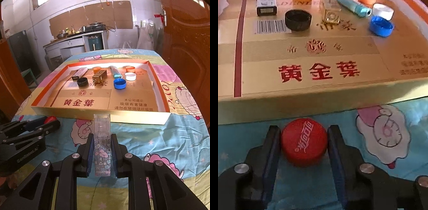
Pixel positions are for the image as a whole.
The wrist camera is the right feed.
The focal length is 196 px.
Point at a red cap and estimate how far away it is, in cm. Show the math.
Location: (304, 145)
Opposite edges: (304, 117), (304, 167)
Apparent span = 167 - 117 = 50 px
Physical span ≈ 3.1 cm
Distance = focal length × physical span / apparent span = 196 × 3.1 / 50 = 12.2 cm
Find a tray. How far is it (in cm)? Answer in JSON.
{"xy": [274, 109], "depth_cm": 13.2}
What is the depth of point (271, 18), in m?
0.222
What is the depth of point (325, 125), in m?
0.144
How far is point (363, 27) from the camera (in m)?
0.230
